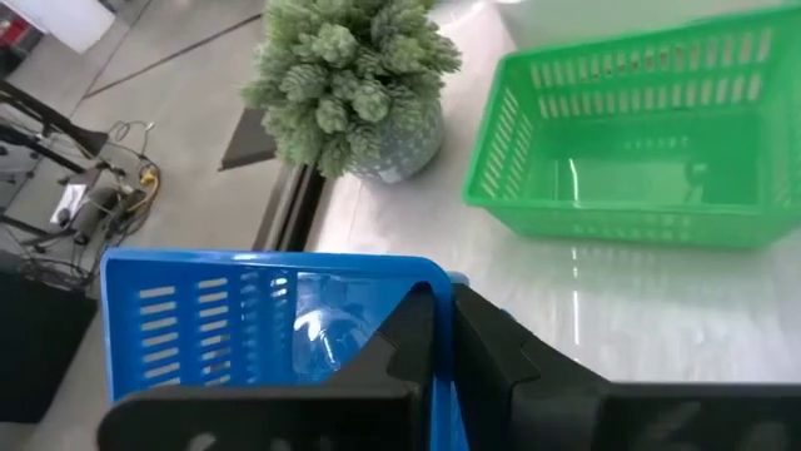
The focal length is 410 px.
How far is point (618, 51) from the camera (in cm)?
22.9
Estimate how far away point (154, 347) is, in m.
0.154
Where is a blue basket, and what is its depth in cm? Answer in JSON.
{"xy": [223, 318], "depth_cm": 17.0}
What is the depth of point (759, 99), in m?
0.217
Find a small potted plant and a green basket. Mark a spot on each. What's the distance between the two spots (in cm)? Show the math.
Small potted plant: at (354, 57), depth ≈ 24.2 cm
Green basket: at (638, 144), depth ≈ 24.8 cm
Gap across the image ≈ 18.1 cm
Depth gap = 24.8 − 24.2 = 0.6 cm
Total distance = √(gap across the image² + depth gap²) = √(18.1² + 0.6²) = 18.1 cm
